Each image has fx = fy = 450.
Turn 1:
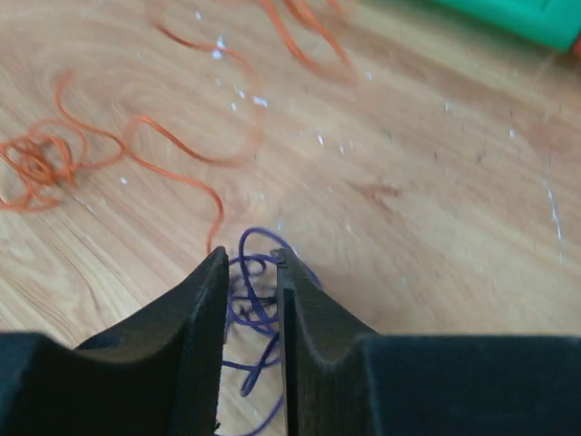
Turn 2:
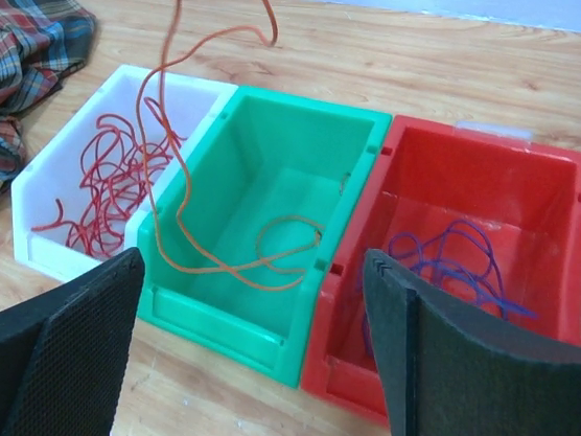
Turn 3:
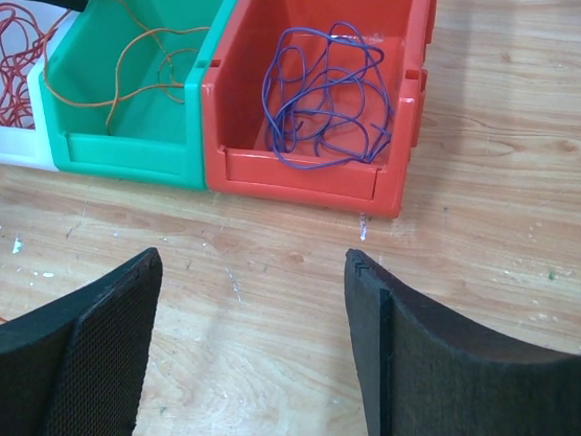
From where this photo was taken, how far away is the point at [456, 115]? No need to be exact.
about 310 millimeters
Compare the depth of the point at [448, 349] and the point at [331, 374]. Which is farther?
the point at [331, 374]
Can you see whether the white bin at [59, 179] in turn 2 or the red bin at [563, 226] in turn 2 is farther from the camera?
the white bin
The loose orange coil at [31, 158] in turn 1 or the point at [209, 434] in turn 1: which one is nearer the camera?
the point at [209, 434] in turn 1
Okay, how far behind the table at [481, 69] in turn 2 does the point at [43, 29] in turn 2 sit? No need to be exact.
about 78 millimeters
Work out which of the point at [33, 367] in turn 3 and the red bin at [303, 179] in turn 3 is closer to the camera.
the point at [33, 367] in turn 3
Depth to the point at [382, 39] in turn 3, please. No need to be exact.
about 351 millimeters
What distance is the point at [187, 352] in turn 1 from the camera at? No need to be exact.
about 75 millimeters
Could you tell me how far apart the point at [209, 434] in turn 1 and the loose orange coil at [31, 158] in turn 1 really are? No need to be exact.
about 192 millimeters
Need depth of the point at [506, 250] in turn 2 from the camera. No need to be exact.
about 322 millimeters
